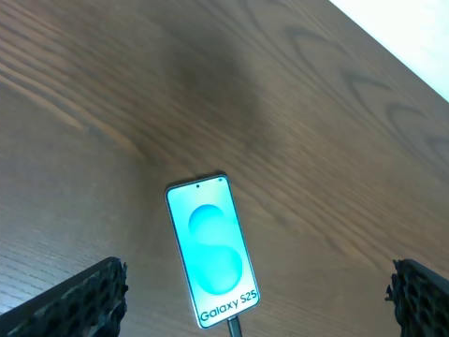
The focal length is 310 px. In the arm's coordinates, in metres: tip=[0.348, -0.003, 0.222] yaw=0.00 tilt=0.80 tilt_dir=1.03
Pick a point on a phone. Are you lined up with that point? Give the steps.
Phone: pixel (212, 247)
Spot straight below the gripper: (144, 246)
Offset right in the image ≈ 0.066 m
Offset up in the image ≈ -0.001 m
Image right, in the arm's axes = (cos(yaw), sin(yaw)) = (cos(0.00), sin(0.00)) = (1.000, 0.000)
Image up, in the arm's axes = (-sin(yaw), cos(yaw)) = (0.000, 1.000)
Move = offset right × image right + offset up × image up = 0.066 × (1.000, 0.000) + (-0.001) × (0.000, 1.000) = (0.066, -0.001) m
New position = tip + move = (0.348, -0.003) + (0.066, -0.001) = (0.414, -0.004) m
Distance to move = √(0.066² + (-0.001)²) = 0.066 m
Lined up (within 0.02 m)? 0.066 ≥ 0.02, so no
